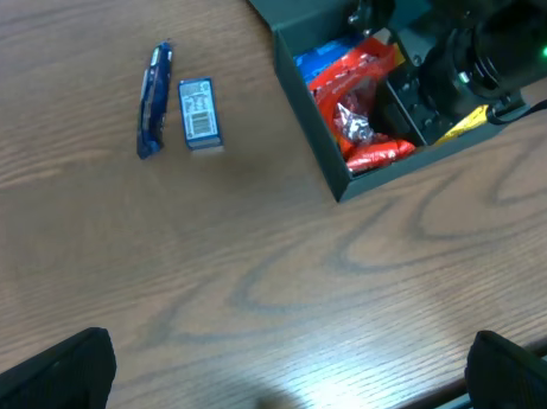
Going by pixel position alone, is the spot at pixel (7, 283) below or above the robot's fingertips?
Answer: Above
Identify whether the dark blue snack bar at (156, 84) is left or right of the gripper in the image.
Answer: Left
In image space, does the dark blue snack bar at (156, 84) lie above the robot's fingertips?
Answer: Yes
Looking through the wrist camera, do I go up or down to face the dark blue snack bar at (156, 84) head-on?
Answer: Up
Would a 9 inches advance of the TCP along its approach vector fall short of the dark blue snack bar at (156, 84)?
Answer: Yes
